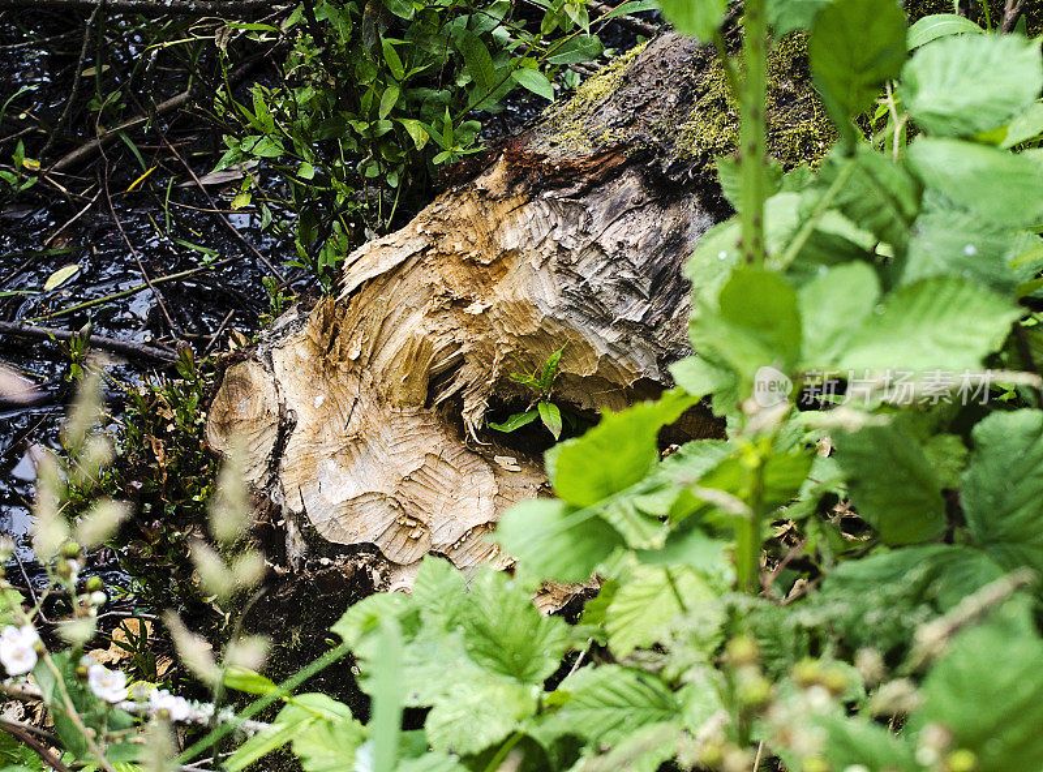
### What's the fallen log seen at <484, 314>'s width? Tell me briefly.
Roughly 0.339 m.

### How far would I have to move to get from the serrated leaf seen at <932, 329> to the green leaf seen at <900, 591> in a straight line? Tell me briefly.
About 0.130 m.

### Seen from the camera, which is farther off, the fallen log seen at <484, 314> or the serrated leaf seen at <932, 329>? Tell me briefly.
the fallen log

### Please compute the straight-line distance between the green stem seen at <265, 702> and the fallen log seen at <484, 314>. Tell me briefly.
That's roughly 0.499 m.

